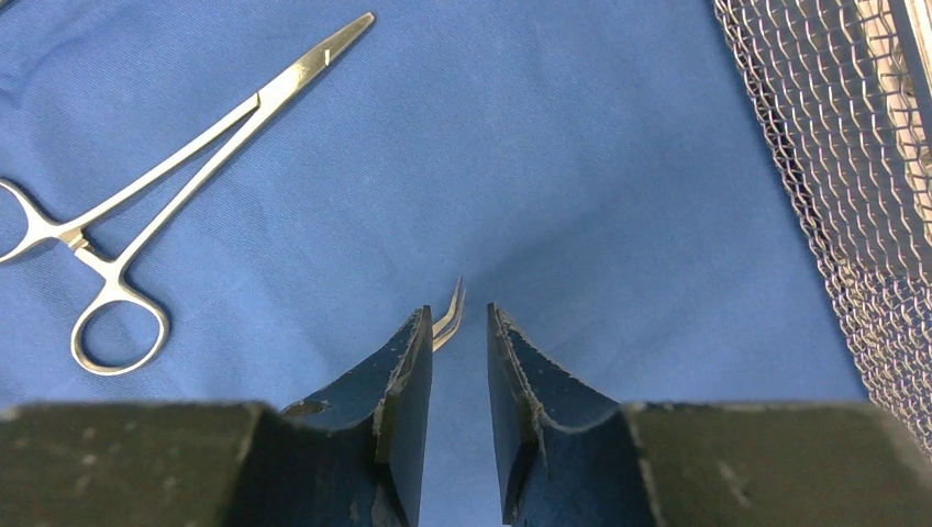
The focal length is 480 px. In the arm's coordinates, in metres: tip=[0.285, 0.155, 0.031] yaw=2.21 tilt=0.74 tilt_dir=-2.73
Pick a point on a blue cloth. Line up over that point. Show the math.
Blue cloth: pixel (522, 148)
Spot straight below the gripper: (448, 303)
Error right in the image ≈ 0.025 m
Error up in the image ≈ 0.054 m
Image right, in the arm's axes = (cos(yaw), sin(yaw)) = (cos(2.21), sin(2.21)) = (-0.597, 0.803)
Image up, in the arm's axes = (-sin(yaw), cos(yaw)) = (-0.803, -0.597)
Move = error right * image right + error up * image up = 0.025 * (-0.597, 0.803) + 0.054 * (-0.803, -0.597) = (-0.058, -0.012) m
New position = tip + move = (0.285, 0.155) + (-0.058, -0.012) = (0.227, 0.143) m
Length of the move = sqrt((-0.058)^2 + (-0.012)^2) = 0.059 m
Lined up before moving (within 0.02 m)? 0.059 >= 0.02, so no
